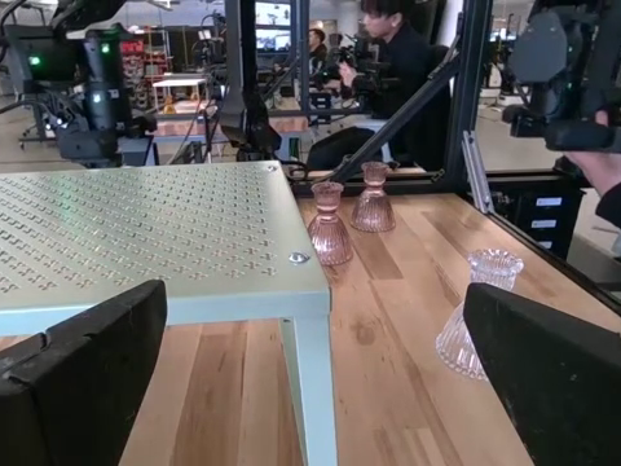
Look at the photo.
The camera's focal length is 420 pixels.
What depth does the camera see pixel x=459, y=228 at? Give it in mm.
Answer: 636 millimeters
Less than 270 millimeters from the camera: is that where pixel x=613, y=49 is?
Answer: no
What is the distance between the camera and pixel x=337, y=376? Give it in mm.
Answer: 344 millimeters
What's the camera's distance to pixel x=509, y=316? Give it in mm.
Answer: 92 millimeters
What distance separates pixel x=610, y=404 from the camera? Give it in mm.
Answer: 69 millimeters
